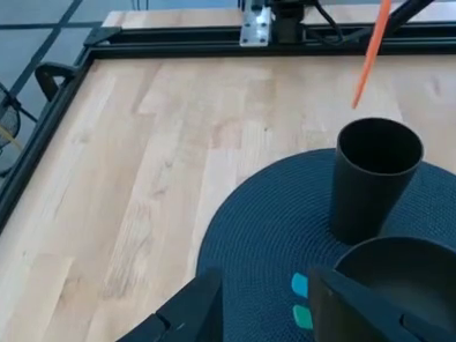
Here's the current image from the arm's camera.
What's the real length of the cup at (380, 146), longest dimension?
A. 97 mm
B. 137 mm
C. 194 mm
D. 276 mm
B.
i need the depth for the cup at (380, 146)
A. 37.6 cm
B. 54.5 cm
A.
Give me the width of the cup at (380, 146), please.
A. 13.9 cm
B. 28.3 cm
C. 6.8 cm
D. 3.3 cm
C.
